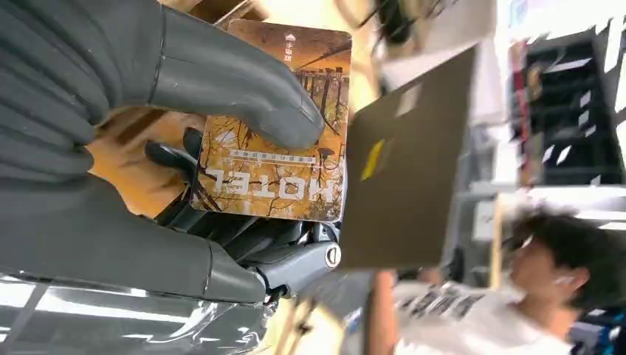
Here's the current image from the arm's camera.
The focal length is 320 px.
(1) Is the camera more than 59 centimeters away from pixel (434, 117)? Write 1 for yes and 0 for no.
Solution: 0
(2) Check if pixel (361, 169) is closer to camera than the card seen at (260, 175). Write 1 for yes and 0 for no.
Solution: 0
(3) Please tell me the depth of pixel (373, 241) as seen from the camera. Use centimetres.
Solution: 36.2
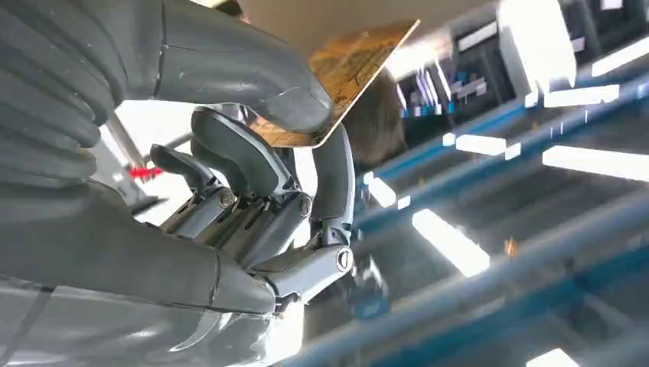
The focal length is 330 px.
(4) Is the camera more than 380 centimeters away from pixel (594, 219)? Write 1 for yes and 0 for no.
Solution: 0
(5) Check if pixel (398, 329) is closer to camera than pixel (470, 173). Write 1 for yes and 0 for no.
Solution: 1
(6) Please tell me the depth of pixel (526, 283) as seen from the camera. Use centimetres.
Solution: 235.0
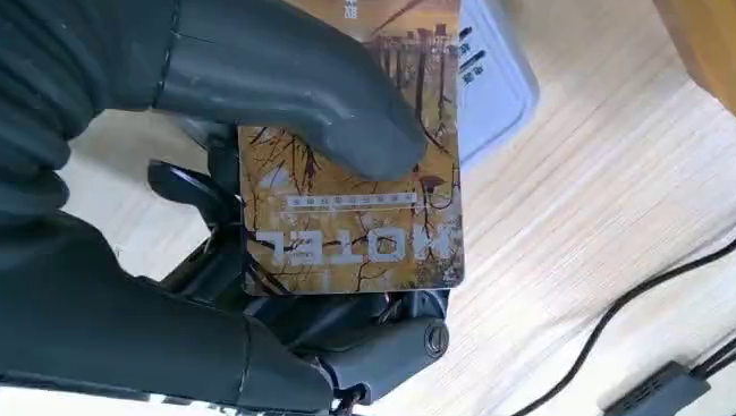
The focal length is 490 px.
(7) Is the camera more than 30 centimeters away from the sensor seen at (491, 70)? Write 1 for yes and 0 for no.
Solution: 0
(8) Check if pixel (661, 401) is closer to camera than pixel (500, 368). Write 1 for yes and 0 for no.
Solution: 0
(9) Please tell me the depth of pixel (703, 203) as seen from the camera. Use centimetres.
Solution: 26.3
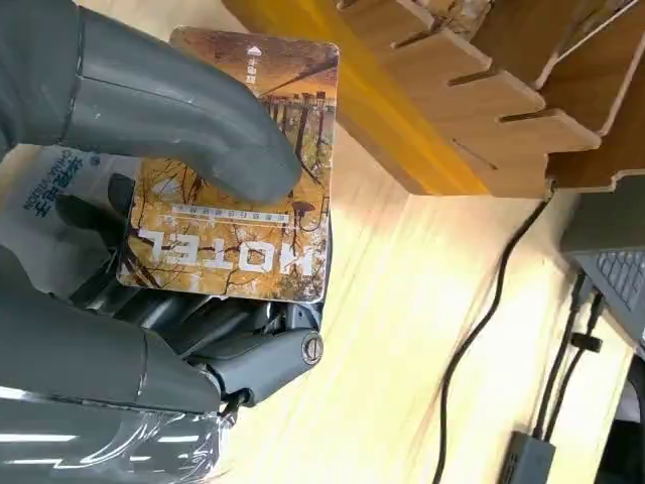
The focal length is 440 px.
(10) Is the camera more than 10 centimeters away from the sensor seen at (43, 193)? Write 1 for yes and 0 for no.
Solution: 1
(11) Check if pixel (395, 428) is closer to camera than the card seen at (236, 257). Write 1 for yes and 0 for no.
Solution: 0
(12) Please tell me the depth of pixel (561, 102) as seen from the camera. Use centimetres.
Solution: 20.3
